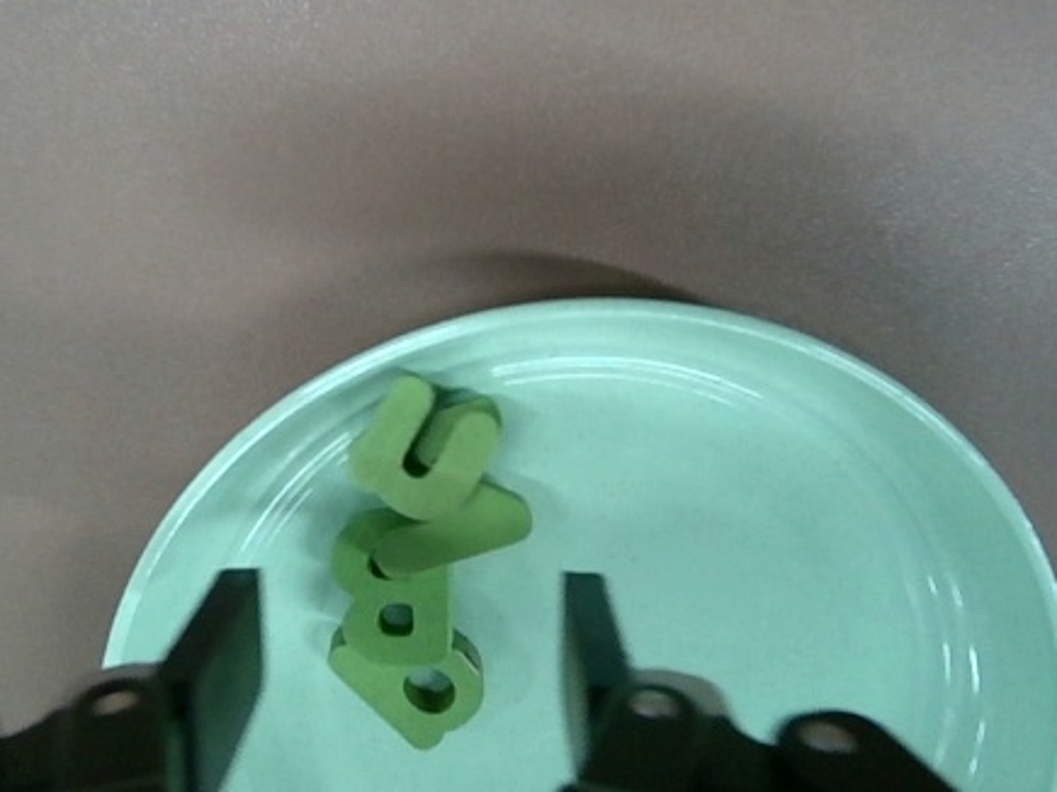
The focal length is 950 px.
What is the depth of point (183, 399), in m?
0.201
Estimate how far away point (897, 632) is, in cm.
20.8
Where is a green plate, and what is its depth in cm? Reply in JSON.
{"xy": [803, 540], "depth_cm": 20.4}
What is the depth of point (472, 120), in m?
0.188
